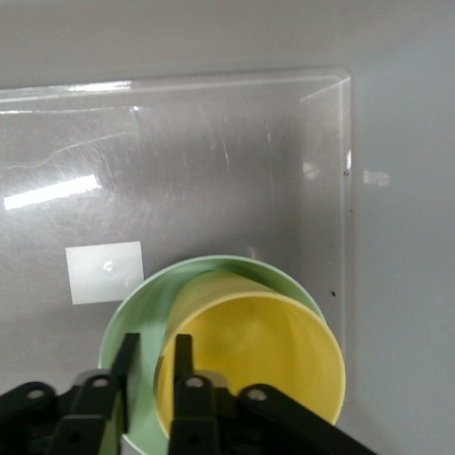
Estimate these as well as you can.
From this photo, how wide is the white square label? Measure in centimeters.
Roughly 4.5 cm.
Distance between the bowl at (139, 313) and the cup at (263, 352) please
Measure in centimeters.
Around 7.4 cm.
